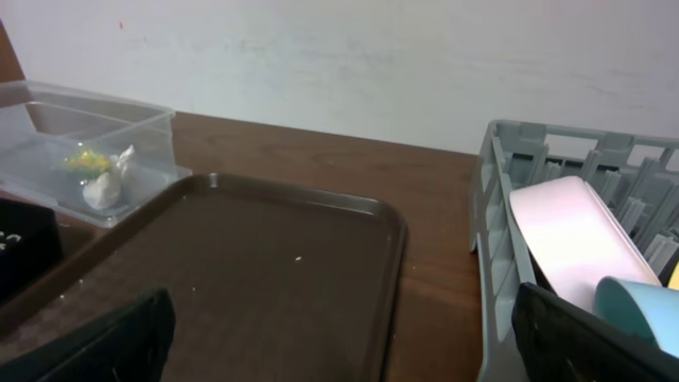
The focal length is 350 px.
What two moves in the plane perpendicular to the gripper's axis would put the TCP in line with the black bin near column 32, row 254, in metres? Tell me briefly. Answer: It's 0.283 m left and 0.115 m down.
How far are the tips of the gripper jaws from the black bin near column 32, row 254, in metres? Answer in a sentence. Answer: Measured at the fingertips, my distance to the black bin is 0.359 m.
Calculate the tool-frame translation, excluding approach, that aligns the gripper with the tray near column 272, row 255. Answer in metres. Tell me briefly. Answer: Move 0.067 m left and 0.137 m down.
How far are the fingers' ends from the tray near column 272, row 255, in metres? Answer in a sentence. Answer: The Euclidean distance from the gripper fingertips to the tray near column 272, row 255 is 0.268 m.
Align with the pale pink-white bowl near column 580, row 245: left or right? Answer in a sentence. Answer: To line up with the pale pink-white bowl, the gripper must shift right.
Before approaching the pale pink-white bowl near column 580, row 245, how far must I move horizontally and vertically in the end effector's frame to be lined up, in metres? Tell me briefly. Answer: It's 0.162 m right and 0.057 m down.
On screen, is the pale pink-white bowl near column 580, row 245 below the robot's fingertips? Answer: No.
